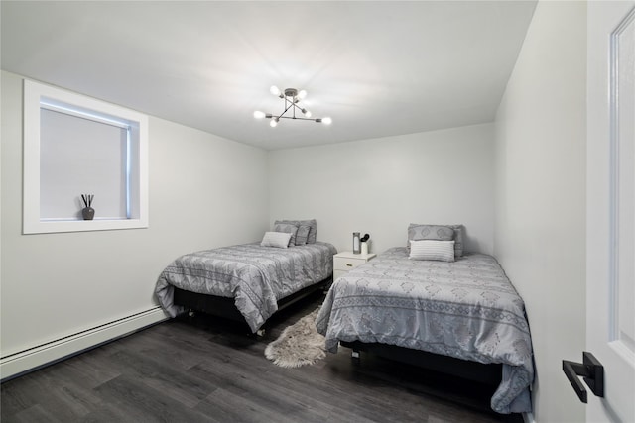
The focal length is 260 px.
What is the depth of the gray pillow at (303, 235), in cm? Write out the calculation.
Edges: (304, 224), (300, 245)
Actual size ~ 34.2 cm
Apparent size = sqrt((304 - 300)**2 + (245 - 224)**2) = 21 px
Depth = focal length * actual size / apparent size = 260 * 34.2 / 21 = 423.4 cm
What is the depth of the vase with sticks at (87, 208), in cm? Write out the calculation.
Edges: (87, 194), (88, 220)
Actual size ~ 27.0 cm
Apparent size = sqrt((88 - 87)**2 + (220 - 194)**2) = 26 px
Depth = focal length * actual size / apparent size = 260 * 27.0 / 26 = 270.0 cm
